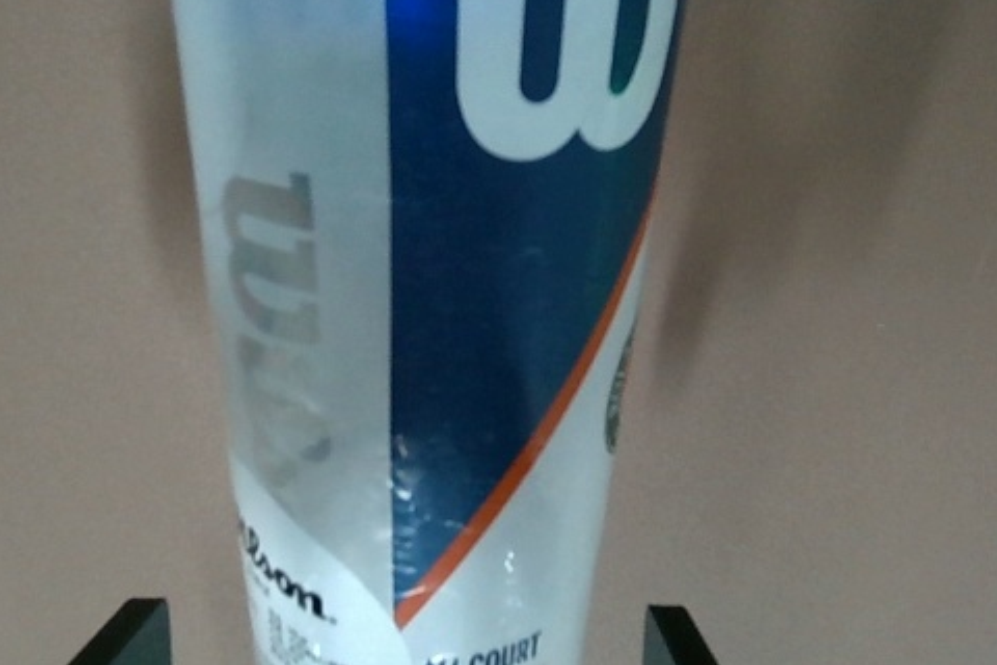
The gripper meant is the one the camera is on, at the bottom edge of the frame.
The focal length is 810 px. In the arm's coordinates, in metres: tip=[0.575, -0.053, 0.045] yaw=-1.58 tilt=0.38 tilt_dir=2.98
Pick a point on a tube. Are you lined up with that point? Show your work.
Tube: pixel (426, 25)
Where the gripper would land: (408, 650)
Offset right in the picture ≈ 0.010 m
Offset up in the picture ≈ 0.120 m
Picture right, in the arm's axes = (cos(yaw), sin(yaw)) = (cos(-1.58), sin(-1.58)) = (-0.009, -1.000)
Picture up, in the arm's axes = (-sin(yaw), cos(yaw)) = (1.000, -0.009)
Move = offset right × picture right + offset up × picture up = 0.010 × (-0.009, -1.000) + 0.120 × (1.000, -0.009) = (0.120, -0.011) m
Target = tip + move = (0.575, -0.053) + (0.120, -0.011) = (0.695, -0.064) m
Distance to move = √(0.120² + (-0.011)²) = 0.121 m
Lined up (within 0.02 m)? 0.121 ≥ 0.02, so no
